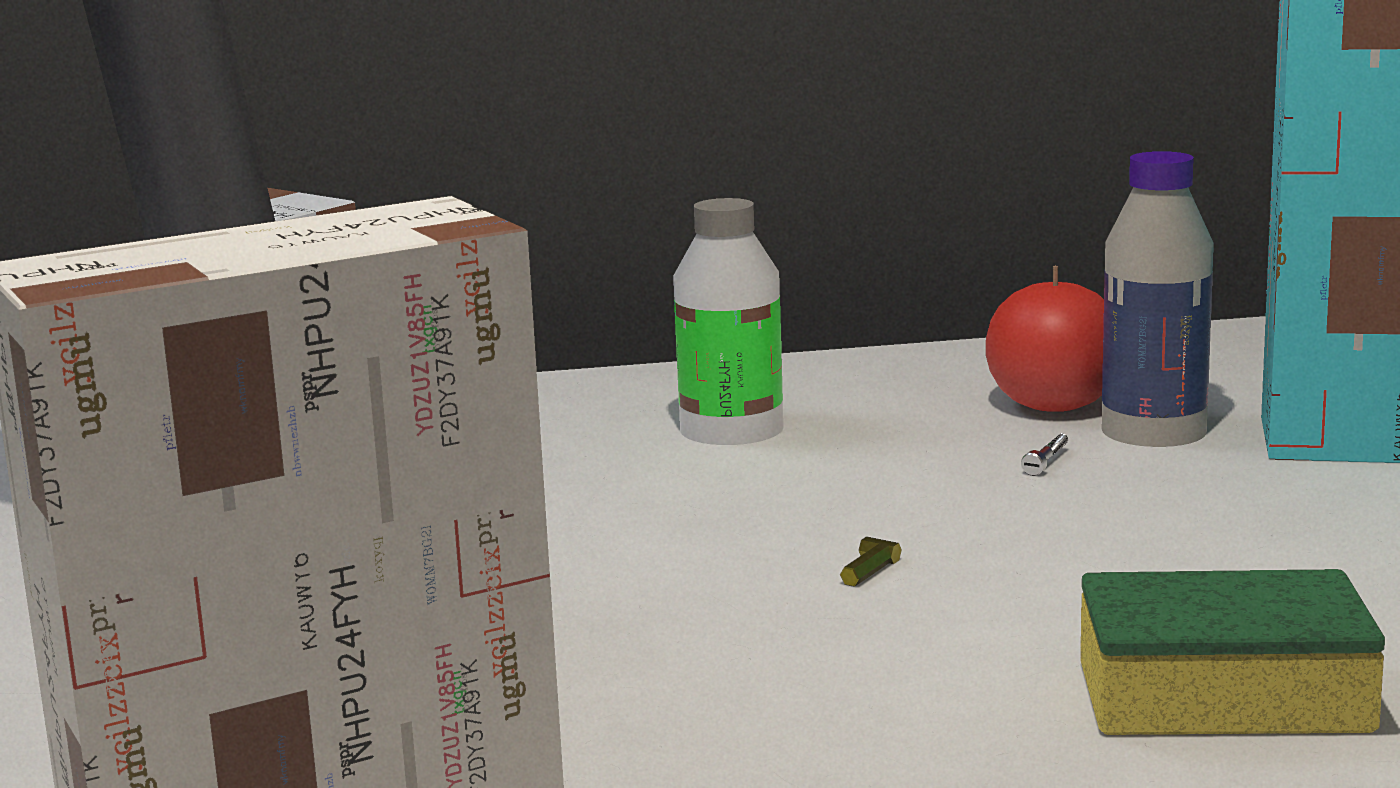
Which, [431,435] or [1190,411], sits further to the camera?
[1190,411]

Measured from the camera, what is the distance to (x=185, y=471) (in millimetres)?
591

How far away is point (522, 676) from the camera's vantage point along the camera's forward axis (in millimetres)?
662

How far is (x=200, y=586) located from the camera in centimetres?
60.2

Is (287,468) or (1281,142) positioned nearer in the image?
(287,468)

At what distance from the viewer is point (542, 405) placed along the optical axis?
44.35 inches

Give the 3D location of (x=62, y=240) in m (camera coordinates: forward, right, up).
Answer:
(1.239, -0.380, 0.091)

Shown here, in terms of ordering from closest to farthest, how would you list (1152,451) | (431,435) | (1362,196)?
(431,435) < (1362,196) < (1152,451)

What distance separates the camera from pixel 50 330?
0.563 metres

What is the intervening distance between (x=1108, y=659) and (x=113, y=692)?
336mm

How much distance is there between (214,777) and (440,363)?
0.460 feet

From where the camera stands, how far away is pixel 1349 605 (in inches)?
29.24

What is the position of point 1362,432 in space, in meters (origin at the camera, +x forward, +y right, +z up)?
(0.986, 0.314, -0.018)

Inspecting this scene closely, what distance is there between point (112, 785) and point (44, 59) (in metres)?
0.709

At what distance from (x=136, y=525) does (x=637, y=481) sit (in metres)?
0.436

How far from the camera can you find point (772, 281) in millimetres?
1039

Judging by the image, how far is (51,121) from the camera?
1.218 metres
